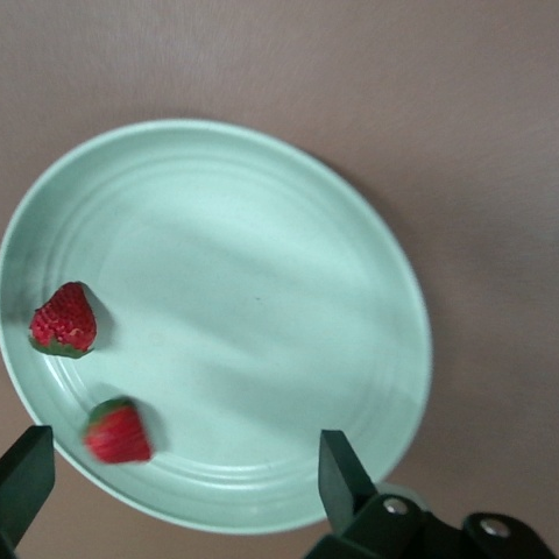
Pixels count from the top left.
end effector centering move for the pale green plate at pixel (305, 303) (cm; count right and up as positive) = (+5.0, +5.1)
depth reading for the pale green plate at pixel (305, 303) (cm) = 19.9
